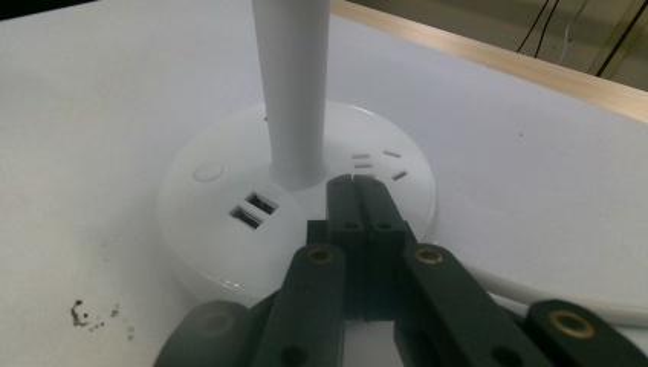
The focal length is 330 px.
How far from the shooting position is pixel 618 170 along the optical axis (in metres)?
0.185

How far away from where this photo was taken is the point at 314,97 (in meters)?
0.107

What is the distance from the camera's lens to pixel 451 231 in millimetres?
156

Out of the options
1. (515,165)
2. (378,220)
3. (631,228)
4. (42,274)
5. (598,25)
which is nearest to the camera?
(378,220)

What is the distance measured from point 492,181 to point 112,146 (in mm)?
218

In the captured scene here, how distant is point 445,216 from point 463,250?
0.064 feet

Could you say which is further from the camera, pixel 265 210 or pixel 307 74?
pixel 265 210

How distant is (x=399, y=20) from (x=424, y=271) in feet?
1.267

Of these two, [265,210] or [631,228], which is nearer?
[265,210]

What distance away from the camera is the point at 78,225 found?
0.154 m

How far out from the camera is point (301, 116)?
11.0 cm

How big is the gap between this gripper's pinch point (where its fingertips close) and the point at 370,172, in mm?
31

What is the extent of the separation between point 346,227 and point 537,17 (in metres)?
1.317

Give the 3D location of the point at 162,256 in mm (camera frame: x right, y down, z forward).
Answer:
(-70, 32, 143)

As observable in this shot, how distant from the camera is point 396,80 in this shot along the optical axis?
0.253 meters

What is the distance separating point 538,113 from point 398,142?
0.134m

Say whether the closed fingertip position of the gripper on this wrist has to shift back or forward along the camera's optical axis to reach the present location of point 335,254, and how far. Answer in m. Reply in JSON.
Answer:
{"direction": "back", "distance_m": 0.041}

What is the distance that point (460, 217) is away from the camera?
0.528ft

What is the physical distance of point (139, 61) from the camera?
0.271 m

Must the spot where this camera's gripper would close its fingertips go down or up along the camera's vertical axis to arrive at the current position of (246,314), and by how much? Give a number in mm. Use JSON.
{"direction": "down", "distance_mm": 16}

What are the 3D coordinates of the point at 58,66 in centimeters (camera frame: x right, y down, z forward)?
(-21.2, -9.3, 26.4)

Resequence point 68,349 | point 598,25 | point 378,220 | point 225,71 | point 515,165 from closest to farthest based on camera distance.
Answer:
point 378,220 → point 68,349 → point 515,165 → point 225,71 → point 598,25

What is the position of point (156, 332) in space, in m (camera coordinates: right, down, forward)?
(-0.061, 0.055, 0.121)

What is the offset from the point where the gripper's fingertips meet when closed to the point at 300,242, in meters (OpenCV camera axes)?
(-0.017, 0.014, 0.001)

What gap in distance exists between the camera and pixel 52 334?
0.393ft

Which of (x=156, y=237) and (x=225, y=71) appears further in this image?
(x=225, y=71)

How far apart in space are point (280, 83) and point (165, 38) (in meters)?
0.261
